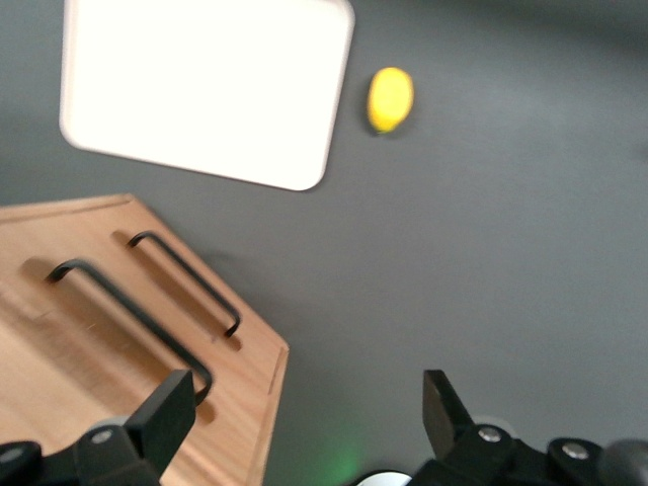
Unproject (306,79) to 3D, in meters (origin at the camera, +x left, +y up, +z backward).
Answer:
(0.032, 0.230, -0.545)

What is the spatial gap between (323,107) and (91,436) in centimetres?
51.9

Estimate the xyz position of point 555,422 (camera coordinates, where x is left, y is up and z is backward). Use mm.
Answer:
(-390, -309, -665)

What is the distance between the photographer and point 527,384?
64.9 centimetres

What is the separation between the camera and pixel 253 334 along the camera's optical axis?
0.56m

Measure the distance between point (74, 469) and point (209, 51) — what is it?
560mm

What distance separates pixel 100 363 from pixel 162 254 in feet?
0.73

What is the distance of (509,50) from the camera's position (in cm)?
54.0

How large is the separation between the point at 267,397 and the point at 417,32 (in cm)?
51.7

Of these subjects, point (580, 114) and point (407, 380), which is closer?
point (580, 114)

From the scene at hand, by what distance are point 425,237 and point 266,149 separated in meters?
0.27

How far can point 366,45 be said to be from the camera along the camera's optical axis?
1.765ft

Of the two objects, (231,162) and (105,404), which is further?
(231,162)

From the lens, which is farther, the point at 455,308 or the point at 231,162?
the point at 455,308

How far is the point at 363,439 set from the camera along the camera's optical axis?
67.1 centimetres

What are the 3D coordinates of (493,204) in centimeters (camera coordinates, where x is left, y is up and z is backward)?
(-24.8, 5.9, -58.5)

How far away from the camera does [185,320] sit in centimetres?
44.5

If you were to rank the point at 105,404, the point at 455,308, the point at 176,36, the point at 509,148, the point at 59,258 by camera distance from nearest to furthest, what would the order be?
the point at 105,404, the point at 59,258, the point at 176,36, the point at 509,148, the point at 455,308

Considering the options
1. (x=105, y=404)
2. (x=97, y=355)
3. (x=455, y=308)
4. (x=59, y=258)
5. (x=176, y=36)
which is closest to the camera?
(x=105, y=404)

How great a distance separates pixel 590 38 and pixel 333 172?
0.40 m

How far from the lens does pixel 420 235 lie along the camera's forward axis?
59.5 cm

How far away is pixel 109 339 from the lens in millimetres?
325

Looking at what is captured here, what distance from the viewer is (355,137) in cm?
56.4
